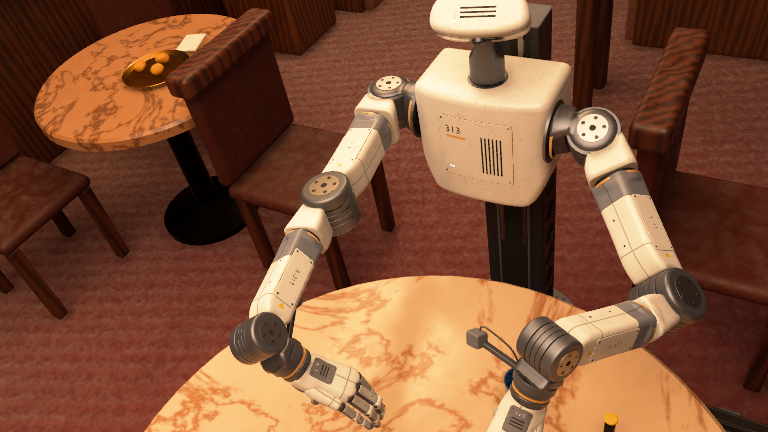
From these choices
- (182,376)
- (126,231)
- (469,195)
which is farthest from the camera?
(126,231)

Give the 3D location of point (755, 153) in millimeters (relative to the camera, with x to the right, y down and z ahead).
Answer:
(1542, -259, 2760)

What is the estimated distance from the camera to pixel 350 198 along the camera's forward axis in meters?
1.231

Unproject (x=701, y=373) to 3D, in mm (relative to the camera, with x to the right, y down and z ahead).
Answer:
(1001, 496, 2095)

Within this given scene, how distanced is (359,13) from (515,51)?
3.009 m

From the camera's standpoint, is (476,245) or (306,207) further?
(476,245)

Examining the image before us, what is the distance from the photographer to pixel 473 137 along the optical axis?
1346 millimetres

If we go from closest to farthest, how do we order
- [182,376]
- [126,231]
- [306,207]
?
1. [306,207]
2. [182,376]
3. [126,231]

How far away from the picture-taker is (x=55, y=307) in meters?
2.663

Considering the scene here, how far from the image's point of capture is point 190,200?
9.855ft

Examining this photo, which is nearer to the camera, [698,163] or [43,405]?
[43,405]

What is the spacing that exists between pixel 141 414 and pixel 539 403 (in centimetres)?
178.8

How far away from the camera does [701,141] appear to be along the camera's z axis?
9.397 ft

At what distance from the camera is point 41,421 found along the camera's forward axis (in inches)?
92.99

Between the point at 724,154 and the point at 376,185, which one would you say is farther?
the point at 724,154

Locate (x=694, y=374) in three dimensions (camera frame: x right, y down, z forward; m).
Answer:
(0.979, 0.500, 2.096)

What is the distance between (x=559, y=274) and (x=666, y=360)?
483mm

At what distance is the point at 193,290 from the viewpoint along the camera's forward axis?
2.706 meters

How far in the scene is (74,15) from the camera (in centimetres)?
346.3

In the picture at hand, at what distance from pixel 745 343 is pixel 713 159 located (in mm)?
926

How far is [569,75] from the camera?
1.325 metres

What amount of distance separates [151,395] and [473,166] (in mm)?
1587

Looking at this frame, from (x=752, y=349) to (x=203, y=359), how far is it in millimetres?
1873
